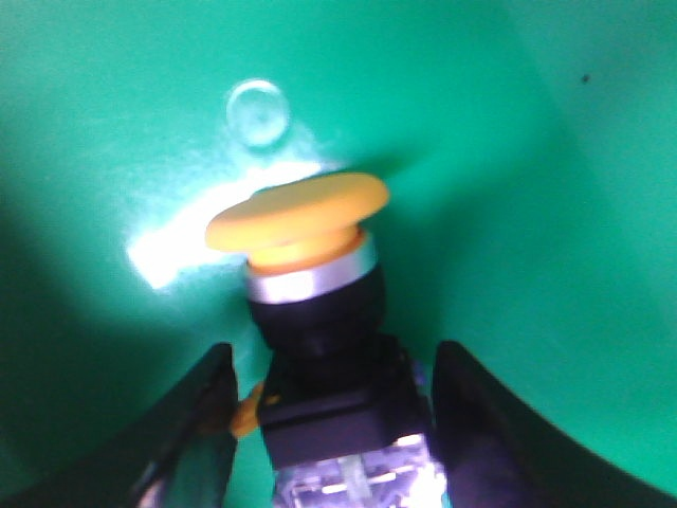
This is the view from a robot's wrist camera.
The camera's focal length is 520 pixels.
Is it the case that the surface at x=48, y=200 lies farther from the camera than the surface at x=138, y=481? (Y/N)
Y.
How far would I have to move to get from the surface at x=149, y=187 to the surface at x=121, y=368 in a straight line? Tell me briefly.
About 4.7 centimeters, straight-line.
Work out how far the surface at x=39, y=410 is from the camera's viewpoint. Tell me briefly.
13.5 centimeters or so.
Camera-to-surface at x=149, y=187 range? Tell me briefly.
The depth is 12.4 centimeters.
Give me the depth of the surface at x=121, y=368. Tell me briefly.
I'd estimate 13.4 centimeters.
Checking: how far is the surface at x=587, y=66 from my camera right now? Tell me briefly.
Around 11.8 centimeters.
